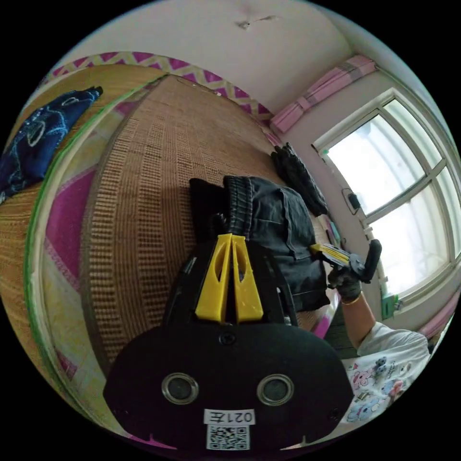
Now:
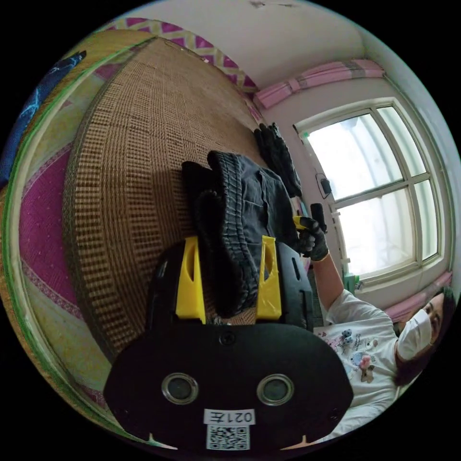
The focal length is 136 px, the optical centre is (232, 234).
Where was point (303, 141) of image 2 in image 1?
[324, 159]
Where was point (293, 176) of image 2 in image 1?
[314, 193]
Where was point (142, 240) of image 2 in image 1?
[146, 240]
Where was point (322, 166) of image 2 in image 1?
[346, 180]
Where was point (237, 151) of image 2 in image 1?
[251, 173]
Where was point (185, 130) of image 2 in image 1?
[195, 155]
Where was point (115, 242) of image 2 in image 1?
[122, 237]
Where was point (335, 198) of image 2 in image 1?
[366, 212]
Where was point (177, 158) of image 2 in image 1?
[186, 178]
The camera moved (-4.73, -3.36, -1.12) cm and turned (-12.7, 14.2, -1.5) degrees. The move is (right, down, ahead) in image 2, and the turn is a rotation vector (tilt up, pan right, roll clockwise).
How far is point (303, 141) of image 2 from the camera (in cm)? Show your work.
Same point in image 1: (324, 159)
Lens distortion: too large to triangulate
Estimated depth ~ 123.2 cm
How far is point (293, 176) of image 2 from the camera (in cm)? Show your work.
Same point in image 1: (314, 193)
Lens distortion: too large to triangulate
Estimated depth ~ 64.0 cm
